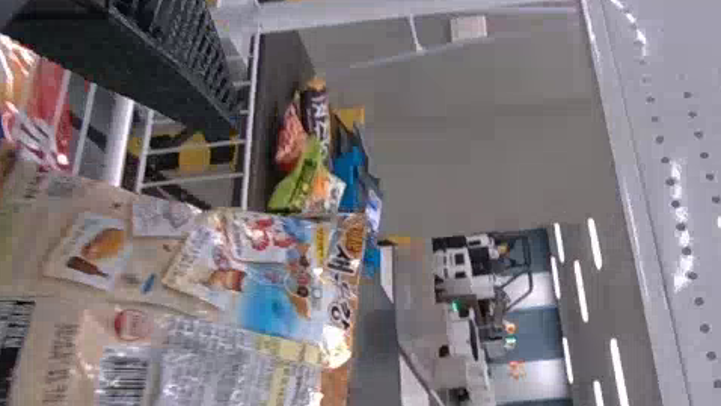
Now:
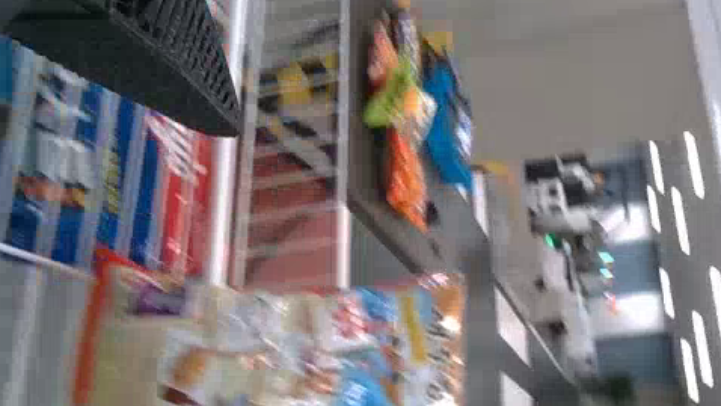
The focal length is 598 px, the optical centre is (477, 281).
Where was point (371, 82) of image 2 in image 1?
[278, 167]
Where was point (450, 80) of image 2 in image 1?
[361, 158]
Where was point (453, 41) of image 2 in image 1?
[365, 117]
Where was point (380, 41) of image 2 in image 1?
[290, 124]
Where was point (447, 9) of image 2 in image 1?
[360, 88]
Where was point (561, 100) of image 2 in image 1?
[471, 181]
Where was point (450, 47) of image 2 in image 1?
[361, 123]
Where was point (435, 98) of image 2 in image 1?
[344, 180]
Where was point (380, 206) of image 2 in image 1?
hidden
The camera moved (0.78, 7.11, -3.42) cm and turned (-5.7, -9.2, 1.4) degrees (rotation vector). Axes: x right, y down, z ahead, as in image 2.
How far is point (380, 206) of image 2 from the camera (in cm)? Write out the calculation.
Same point in image 1: hidden, so can't triangulate
Depth by eye ≈ 126.0 cm
